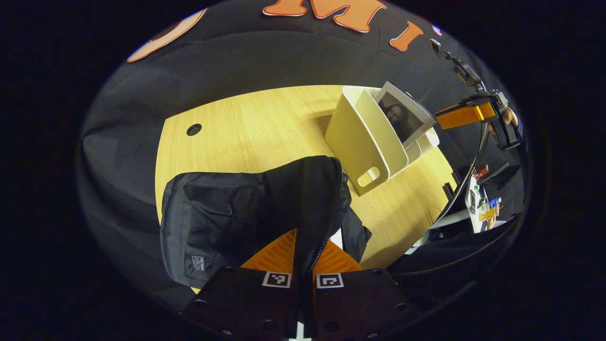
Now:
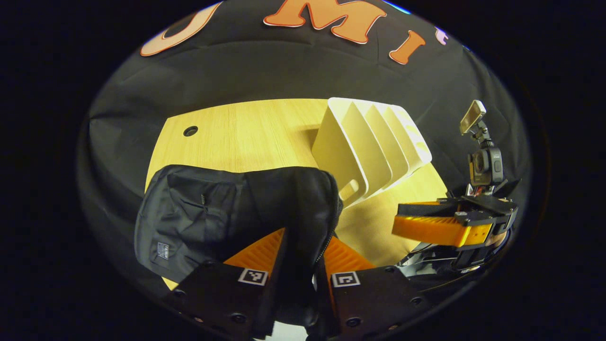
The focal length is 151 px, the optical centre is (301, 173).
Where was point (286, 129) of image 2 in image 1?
[295, 118]
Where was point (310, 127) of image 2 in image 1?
[319, 114]
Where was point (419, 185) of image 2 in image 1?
[426, 166]
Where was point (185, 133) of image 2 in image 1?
[189, 133]
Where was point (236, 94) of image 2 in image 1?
[237, 86]
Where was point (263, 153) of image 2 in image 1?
[276, 145]
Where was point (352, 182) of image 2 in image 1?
[371, 170]
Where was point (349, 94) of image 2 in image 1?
[354, 79]
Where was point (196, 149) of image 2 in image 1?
[204, 148]
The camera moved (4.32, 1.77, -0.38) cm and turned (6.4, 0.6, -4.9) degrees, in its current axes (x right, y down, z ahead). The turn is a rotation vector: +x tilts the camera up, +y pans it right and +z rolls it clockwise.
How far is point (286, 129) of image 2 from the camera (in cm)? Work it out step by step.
Same point in image 1: (295, 118)
Lens distortion: too large to triangulate
Depth by eye ≈ 50.2 cm
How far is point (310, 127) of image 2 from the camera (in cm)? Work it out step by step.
Same point in image 1: (319, 114)
Lens distortion: too large to triangulate
Depth by eye ≈ 53.3 cm
